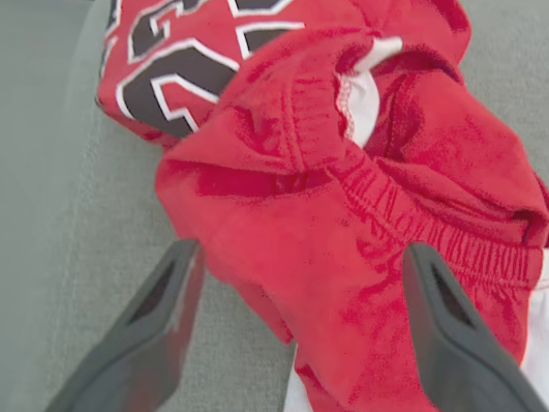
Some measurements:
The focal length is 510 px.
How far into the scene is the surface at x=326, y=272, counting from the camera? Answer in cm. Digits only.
17.5

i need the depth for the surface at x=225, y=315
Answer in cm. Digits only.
22.6

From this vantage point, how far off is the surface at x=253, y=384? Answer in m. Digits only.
0.213

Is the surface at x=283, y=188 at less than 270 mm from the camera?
yes

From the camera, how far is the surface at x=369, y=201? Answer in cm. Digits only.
18.0

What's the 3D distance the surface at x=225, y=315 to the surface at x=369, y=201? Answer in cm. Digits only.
8.8

